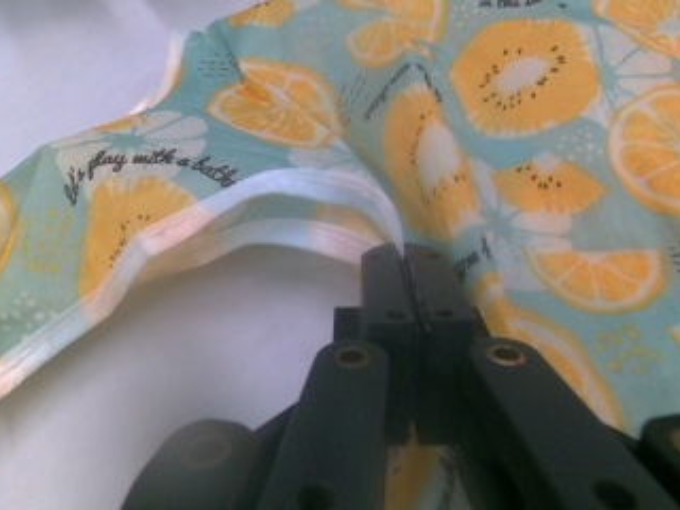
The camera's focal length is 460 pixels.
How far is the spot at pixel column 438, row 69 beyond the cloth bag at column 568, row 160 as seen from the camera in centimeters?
3.4 centimeters
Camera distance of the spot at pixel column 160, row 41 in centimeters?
20.5 centimeters
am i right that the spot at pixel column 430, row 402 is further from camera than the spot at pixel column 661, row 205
no
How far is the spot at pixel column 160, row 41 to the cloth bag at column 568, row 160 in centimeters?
17.7 centimeters
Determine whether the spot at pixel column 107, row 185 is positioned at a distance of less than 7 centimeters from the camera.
no
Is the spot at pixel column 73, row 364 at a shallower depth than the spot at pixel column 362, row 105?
yes
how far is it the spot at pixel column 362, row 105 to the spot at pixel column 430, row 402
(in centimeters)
10.6 centimeters
